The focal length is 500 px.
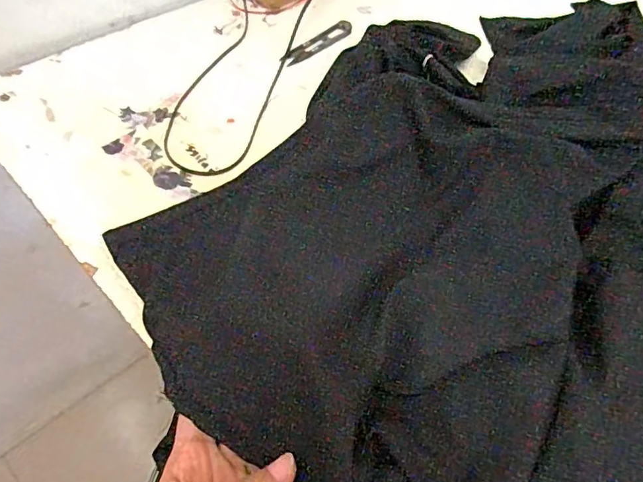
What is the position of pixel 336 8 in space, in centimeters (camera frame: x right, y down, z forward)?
(2.1, -31.3, 66.6)

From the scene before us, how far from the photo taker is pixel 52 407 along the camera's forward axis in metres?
1.026

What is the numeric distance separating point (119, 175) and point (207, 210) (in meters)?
0.107

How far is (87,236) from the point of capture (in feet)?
1.478

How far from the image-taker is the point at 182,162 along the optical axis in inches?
19.93

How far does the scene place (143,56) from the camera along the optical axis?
1.926 feet

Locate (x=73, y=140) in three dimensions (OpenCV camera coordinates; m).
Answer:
(-0.252, -0.102, 0.516)

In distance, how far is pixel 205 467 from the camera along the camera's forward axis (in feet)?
0.841

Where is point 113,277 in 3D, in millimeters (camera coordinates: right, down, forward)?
(-178, 31, 432)

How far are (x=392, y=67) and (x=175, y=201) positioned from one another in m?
0.247

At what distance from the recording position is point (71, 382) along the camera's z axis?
1024 millimetres

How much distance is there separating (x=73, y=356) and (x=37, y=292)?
18.7 cm

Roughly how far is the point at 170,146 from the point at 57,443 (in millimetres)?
866

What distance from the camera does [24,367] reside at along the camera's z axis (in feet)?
3.116

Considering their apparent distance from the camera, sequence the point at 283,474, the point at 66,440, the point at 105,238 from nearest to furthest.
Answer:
1. the point at 283,474
2. the point at 105,238
3. the point at 66,440

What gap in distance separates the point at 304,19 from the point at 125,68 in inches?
9.02

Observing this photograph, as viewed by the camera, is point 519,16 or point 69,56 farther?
point 519,16

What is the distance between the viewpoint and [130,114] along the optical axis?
1.765 feet

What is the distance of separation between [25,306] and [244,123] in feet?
1.920

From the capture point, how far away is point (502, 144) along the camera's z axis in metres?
0.458

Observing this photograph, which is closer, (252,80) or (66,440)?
(252,80)

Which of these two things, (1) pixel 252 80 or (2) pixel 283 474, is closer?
(2) pixel 283 474

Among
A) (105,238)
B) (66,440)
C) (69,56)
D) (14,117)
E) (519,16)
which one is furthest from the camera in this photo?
(66,440)
